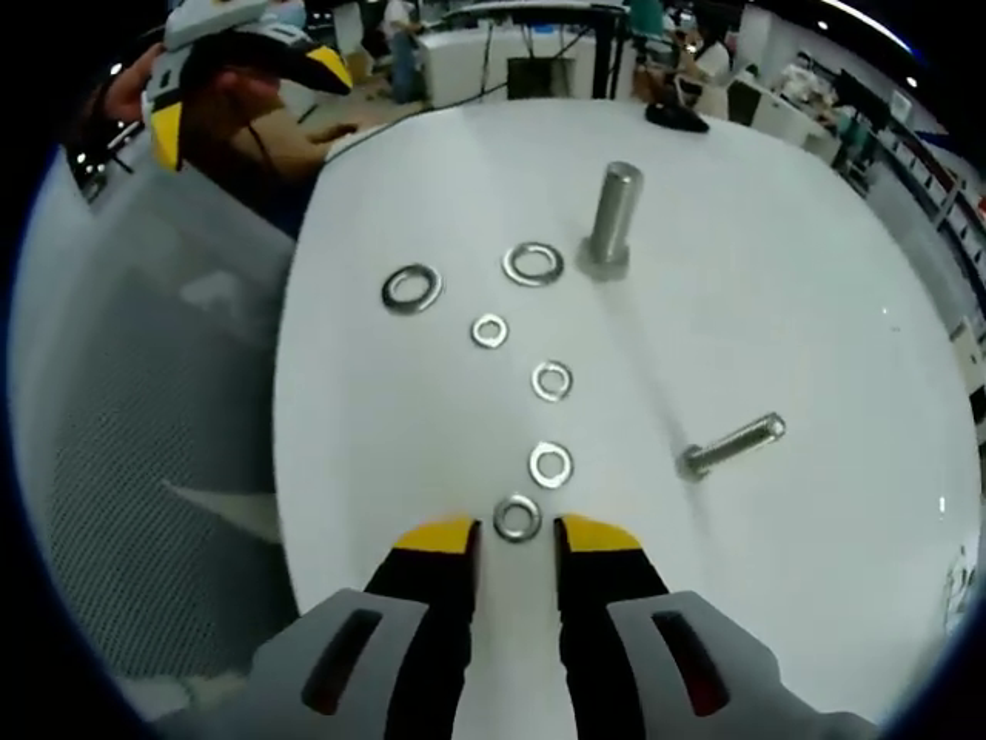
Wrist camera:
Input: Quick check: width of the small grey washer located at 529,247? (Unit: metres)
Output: 0.036 metres.
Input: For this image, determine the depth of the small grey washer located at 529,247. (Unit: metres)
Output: 0.191 metres.
